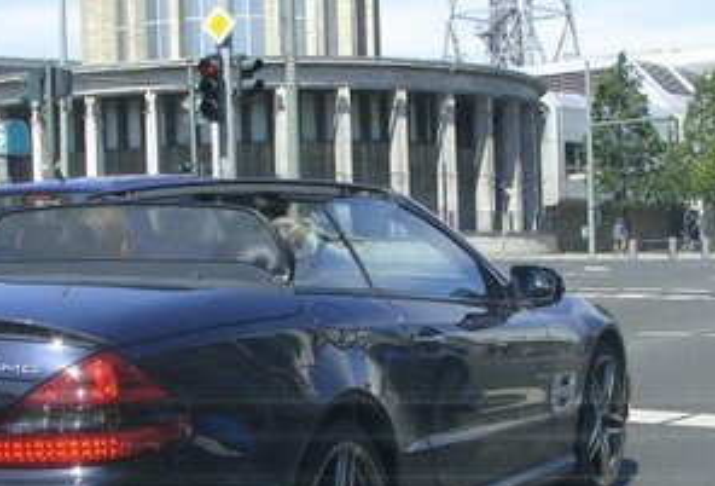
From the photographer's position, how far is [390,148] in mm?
63886

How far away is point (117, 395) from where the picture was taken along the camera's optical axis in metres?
4.21

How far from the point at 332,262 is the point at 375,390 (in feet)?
1.97

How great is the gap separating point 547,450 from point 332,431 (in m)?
2.23

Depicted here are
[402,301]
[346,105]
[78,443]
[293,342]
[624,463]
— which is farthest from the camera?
[346,105]

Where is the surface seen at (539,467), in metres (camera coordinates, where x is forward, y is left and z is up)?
(6.90, -0.80, -0.98)

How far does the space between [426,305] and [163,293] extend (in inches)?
59.4

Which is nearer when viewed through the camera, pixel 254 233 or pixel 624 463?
pixel 254 233

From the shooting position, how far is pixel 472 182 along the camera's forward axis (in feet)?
224

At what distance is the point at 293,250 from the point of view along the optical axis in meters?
5.49

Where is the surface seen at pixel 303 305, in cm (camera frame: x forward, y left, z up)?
(508, 18, -20)

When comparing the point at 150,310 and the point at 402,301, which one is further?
the point at 402,301

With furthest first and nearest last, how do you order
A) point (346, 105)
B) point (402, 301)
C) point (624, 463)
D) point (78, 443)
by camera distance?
1. point (346, 105)
2. point (624, 463)
3. point (402, 301)
4. point (78, 443)

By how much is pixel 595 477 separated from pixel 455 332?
6.48ft

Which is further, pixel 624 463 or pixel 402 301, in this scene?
pixel 624 463

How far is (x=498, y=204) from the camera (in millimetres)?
68912

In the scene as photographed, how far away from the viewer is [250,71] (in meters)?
23.3

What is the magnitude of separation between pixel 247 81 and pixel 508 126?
47511mm

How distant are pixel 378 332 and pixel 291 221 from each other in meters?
0.60

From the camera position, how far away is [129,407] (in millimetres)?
4221

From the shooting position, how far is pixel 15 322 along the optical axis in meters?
4.31

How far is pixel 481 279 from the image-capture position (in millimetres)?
6861

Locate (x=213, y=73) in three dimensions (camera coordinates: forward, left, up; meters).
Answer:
(22.82, 2.08, 2.45)
